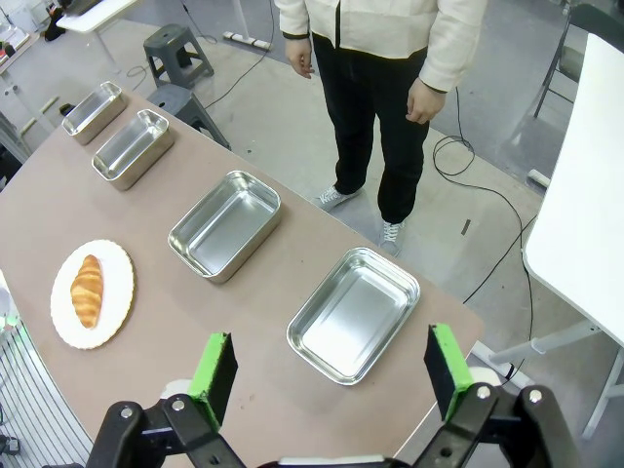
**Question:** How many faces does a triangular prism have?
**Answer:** A triangular prism has five faces.

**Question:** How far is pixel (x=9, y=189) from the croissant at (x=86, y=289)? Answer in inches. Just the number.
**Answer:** 23.3

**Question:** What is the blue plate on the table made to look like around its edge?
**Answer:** The plate is white, not blue.

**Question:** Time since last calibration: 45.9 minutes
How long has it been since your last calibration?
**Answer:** It has been 45.9 minutes since my last calibration.

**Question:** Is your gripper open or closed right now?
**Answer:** My gripper is open.

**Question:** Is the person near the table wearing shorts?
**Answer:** No, the person is wearing long black pants.

